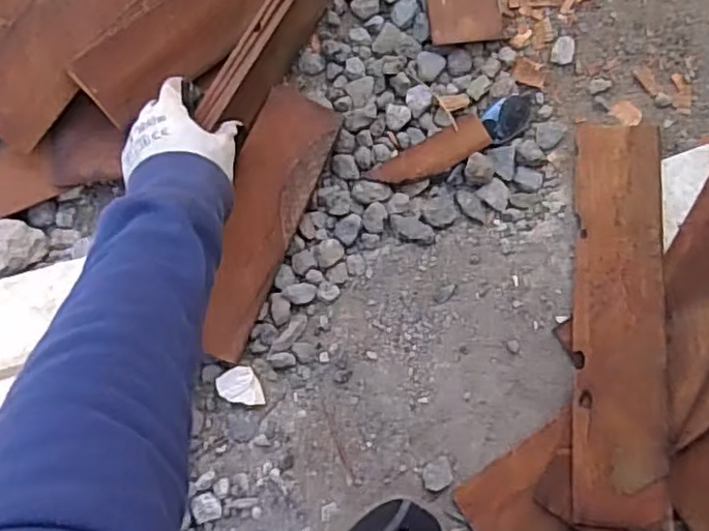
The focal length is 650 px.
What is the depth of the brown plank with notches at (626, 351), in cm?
58.7
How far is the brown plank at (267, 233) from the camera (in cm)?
61.2
